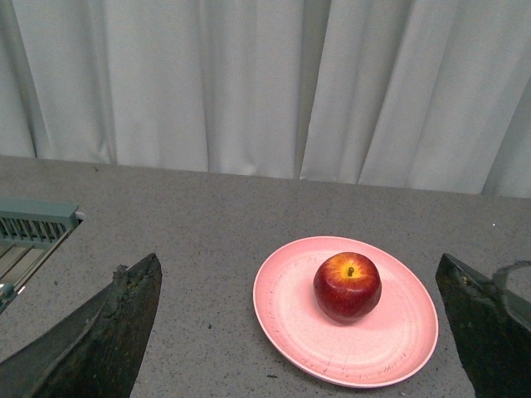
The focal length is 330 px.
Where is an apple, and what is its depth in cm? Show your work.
Pixel: (347, 282)
Opposite edges: (317, 302), (378, 271)
Apparent size = sqrt((378 - 317)^2 + (302 - 271)^2) = 68 px
True size: about 8.0 cm
Depth = focal length * true size / apparent size = 330 * 8.0 / 68 = 38.8 cm
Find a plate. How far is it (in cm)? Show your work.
Pixel: (377, 351)
Opposite edges: (259, 269), (431, 355)
Apparent size = sqrt((431 - 259)^2 + (355 - 269)^2) = 192 px
True size: about 22.2 cm
Depth = focal length * true size / apparent size = 330 * 22.2 / 192 = 38.2 cm
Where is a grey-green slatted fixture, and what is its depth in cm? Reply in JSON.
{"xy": [34, 225], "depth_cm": 59.8}
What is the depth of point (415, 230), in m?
0.59
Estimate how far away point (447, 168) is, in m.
0.69
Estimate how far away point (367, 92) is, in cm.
61.5
